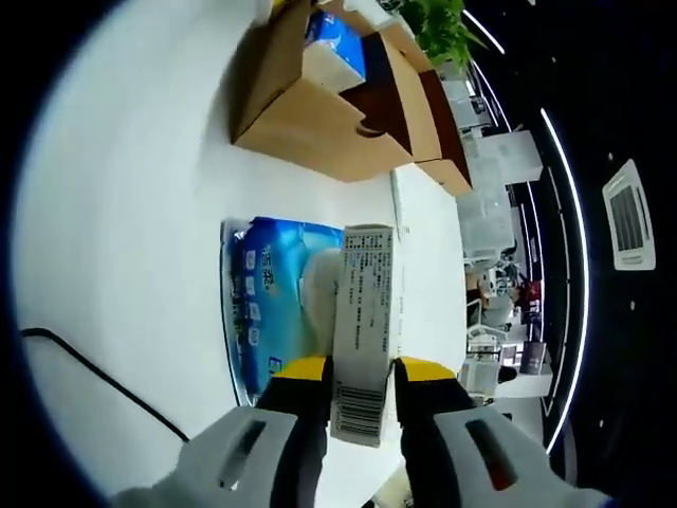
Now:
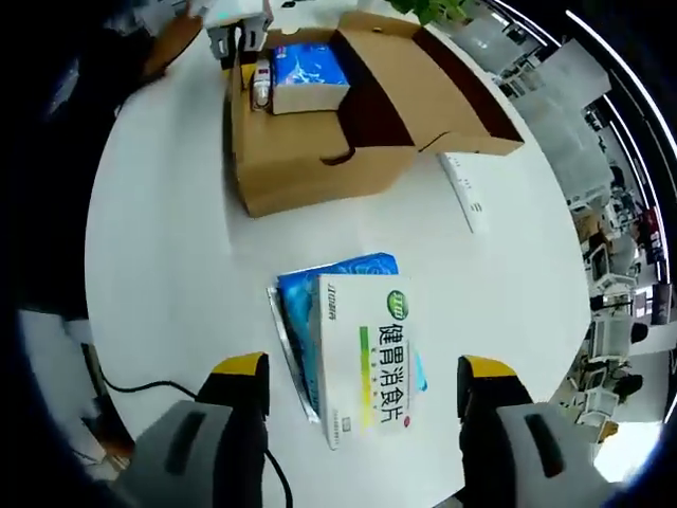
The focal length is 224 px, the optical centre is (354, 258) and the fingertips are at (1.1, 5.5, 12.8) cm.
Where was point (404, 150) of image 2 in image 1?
[405, 156]
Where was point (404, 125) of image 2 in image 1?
[408, 135]
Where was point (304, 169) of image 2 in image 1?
[337, 121]
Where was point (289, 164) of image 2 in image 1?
[335, 107]
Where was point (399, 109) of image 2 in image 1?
[406, 122]
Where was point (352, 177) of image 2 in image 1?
[349, 155]
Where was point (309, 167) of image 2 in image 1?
[343, 122]
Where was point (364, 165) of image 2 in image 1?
[371, 150]
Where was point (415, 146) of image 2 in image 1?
[412, 157]
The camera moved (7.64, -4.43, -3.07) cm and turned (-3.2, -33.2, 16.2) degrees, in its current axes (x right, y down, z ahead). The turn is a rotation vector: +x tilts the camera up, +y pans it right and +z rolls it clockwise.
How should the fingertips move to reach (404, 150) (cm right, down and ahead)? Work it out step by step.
Same point in image 1: (405, 156)
Lens distortion: small
With the camera's turn undone = (405, 156) rotated by (3.2, 33.2, -16.2) degrees = (536, 65)
Shift in x = 536 - 404 = 132 px
Pixels from centre = 536 - 354 = 182 px
Depth = (focal length * move right - pixels from centre * move ahead) / shift = (224 * 7.64 - 182 * (-3.07)) / 132 = (1711.36 - (-558.74)) / 132 = 2270.1 / 132 = 17.2 cm
Right of the camera ~ 4.3 cm
Down from the camera ~ -9.2 cm
From the fingertips = (right, down, depth) - fingertips = (4.3, -9.2, 17.2) - (1.1, 5.5, 12.8) = (3.2, -14.7, 4.4) cm
Would closing now pinch that exact spot? no
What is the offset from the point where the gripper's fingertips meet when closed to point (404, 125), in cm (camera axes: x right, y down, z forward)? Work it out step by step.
Same point in image 1: (408, 135)
Lens distortion: large, but it mostly cancels out here
With the camera's turn undone = (408, 135) rotated by (3.2, 33.2, -16.2) degrees = (532, 34)
Shift in x = 532 - 404 = 128 px
Pixels from centre = 532 - 354 = 178 px
Depth = (focal length * move right - pixels from centre * move ahead) / shift = (224 * 7.64 - 178 * (-3.07)) / 128 = (1711.36 - (-546.46)) / 128 = 2257.82 / 128 = 17.6 cm
Right of the camera ~ 4.7 cm
Down from the camera ~ -12.2 cm
From the fingertips = (right, down, depth) - fingertips = (4.7, -12.2, 17.6) - (1.1, 5.5, 12.8) = (3.6, -17.7, 4.8) cm
Would closing now pinch that exact spot? no
